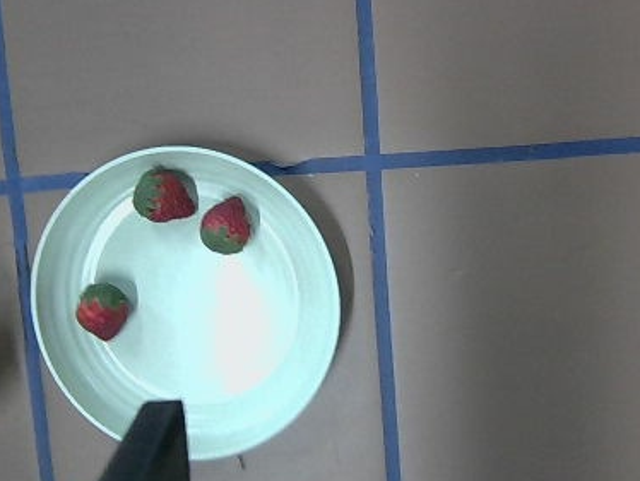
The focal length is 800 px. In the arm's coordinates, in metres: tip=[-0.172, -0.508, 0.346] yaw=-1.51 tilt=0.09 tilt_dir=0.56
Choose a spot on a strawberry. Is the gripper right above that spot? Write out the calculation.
Strawberry: at (225, 225)
Where the gripper would land: (422, 214)
Offset right in the image ≈ -0.121 m
Offset up in the image ≈ -0.002 m
Image right, in the arm's axes = (cos(yaw), sin(yaw)) = (cos(-1.51), sin(-1.51)) = (0.061, -0.998)
Image up, in the arm's axes = (-sin(yaw), cos(yaw)) = (0.998, 0.061)
Move = offset right × image right + offset up × image up = -0.121 × (0.061, -0.998) + (-0.002) × (0.998, 0.061) = (-0.009, 0.121) m
Goal = tip + move = (-0.172, -0.508) + (-0.009, 0.121) = (-0.181, -0.387) m
Length of the move = √((-0.009)² + 0.121²) = 0.121 m
Lined up (within 0.02 m)? 0.121 ≥ 0.02, so no
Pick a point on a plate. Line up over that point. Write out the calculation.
Plate: at (228, 336)
Where the gripper would land: (422, 214)
Offset right in the image ≈ -0.128 m
Offset up in the image ≈ -0.077 m
Image right, in the arm's axes = (cos(yaw), sin(yaw)) = (cos(-1.51), sin(-1.51)) = (0.061, -0.998)
Image up, in the arm's axes = (-sin(yaw), cos(yaw)) = (0.998, 0.061)
Move = offset right × image right + offset up × image up = -0.128 × (0.061, -0.998) + (-0.077) × (0.998, 0.061) = (-0.085, 0.123) m
Goal = tip + move = (-0.172, -0.508) + (-0.085, 0.123) = (-0.257, -0.385) m
Length of the move = √((-0.085)² + 0.123²) = 0.150 m
Lined up already (within 0.02 m)? 0.150 ≥ 0.02, so no
